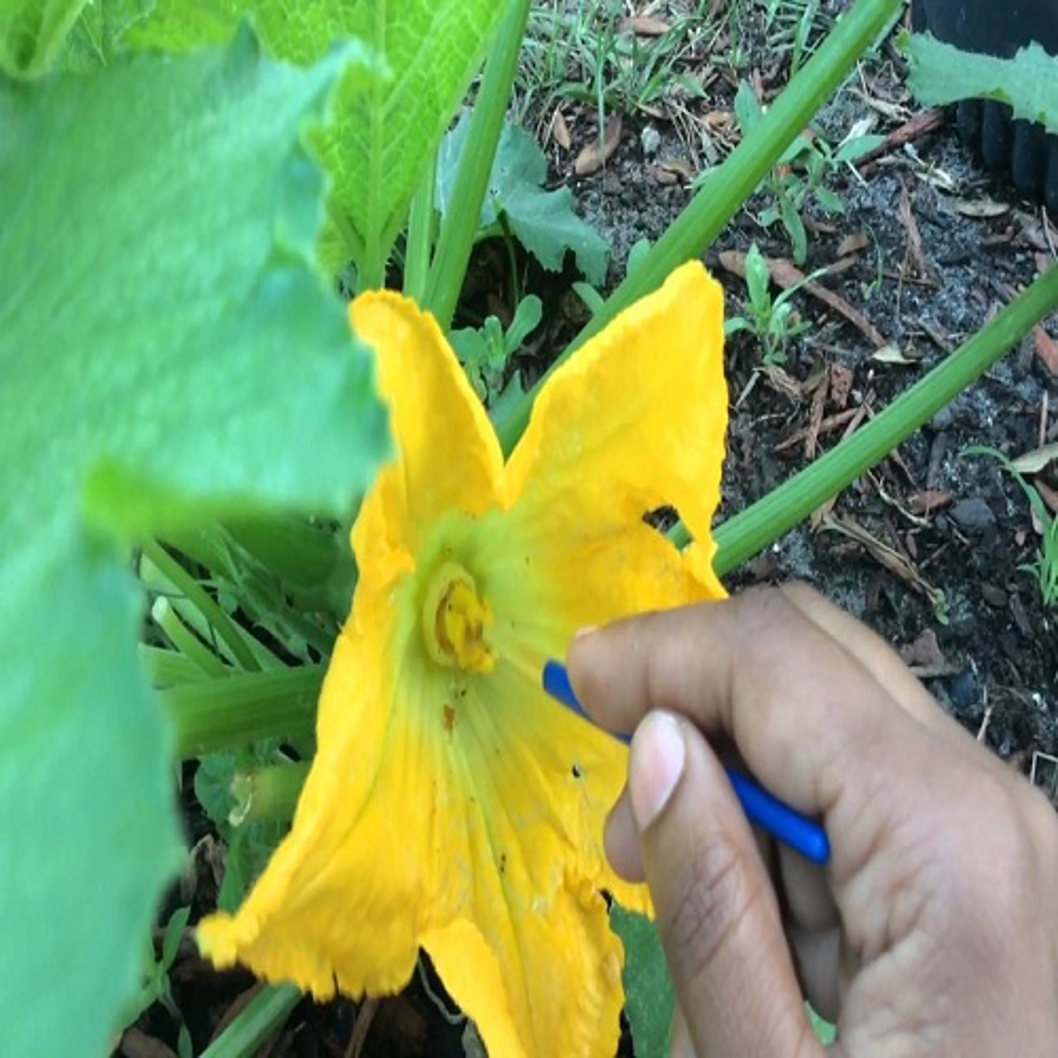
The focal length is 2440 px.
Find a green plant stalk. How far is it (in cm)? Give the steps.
Pixel: (242, 709)
Edges: (172, 722), (318, 692)
Size in the image = sqrt((318 - 172)^2 + (722 - 692)^2) = 149 px
True size: about 3.6 cm
Distance = focal length * true size / size in the image = 2440 * 3.6 / 149 = 59.0 cm
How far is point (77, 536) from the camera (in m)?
0.39
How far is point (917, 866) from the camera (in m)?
0.53
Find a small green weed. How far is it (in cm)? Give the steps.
Pixel: (800, 174)
Edges: (743, 81), (807, 254)
Size in the image = sqrt((807 - 743)^2 + (254 - 81)^2) = 184 px
True size: about 7.5 cm
Distance = focal length * true size / size in the image = 2440 * 7.5 / 184 = 99.5 cm
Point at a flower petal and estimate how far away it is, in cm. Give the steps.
Pixel: (625, 458)
Edges: (570, 631), (692, 263)
Size in the image = sqrt((692 - 570)^2 + (631 - 263)^2) = 388 px
True size: about 9.3 cm
Distance = focal length * true size / size in the image = 2440 * 9.3 / 388 = 58.5 cm
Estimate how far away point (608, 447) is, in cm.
58.7
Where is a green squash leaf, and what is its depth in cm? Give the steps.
Pixel: (527, 202)
Edges: (449, 134), (604, 271)
Size in the image = sqrt((604 - 449)^2 + (271 - 134)^2) = 207 px
True size: about 7.9 cm
Distance = focal length * true size / size in the image = 2440 * 7.9 / 207 = 93.1 cm
